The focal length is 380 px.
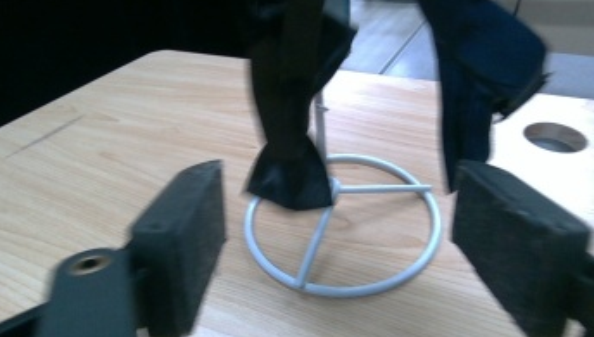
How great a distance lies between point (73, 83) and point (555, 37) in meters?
1.534

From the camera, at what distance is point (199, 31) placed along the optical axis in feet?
4.654

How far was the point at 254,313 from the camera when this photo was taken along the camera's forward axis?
21.4 cm

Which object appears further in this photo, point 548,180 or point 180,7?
point 180,7

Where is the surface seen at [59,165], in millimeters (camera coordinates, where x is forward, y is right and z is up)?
(358, -222, 3)

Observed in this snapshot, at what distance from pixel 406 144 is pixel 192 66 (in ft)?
1.094

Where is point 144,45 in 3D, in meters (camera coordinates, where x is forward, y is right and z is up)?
(1.338, -0.538, 0.433)

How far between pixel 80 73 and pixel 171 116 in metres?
0.955

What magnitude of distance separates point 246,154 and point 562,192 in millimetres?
252

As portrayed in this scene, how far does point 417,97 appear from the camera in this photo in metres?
0.390

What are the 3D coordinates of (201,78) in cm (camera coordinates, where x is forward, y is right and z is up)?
(48.8, -12.3, 11.6)

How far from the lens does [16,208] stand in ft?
1.026

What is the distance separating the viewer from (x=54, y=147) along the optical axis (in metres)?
0.384

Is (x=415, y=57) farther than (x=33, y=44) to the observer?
Yes

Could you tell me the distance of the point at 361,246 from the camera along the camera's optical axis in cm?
24.4

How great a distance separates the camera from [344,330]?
20.0cm

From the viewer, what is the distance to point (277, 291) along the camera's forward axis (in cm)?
22.4

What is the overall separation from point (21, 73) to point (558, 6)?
158.5 centimetres

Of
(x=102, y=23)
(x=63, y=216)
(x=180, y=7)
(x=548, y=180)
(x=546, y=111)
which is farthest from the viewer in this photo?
(x=180, y=7)

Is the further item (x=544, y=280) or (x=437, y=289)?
(x=437, y=289)

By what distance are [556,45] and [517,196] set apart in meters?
1.447

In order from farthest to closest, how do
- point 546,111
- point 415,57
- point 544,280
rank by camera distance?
point 415,57
point 546,111
point 544,280

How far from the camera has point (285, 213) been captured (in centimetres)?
27.6
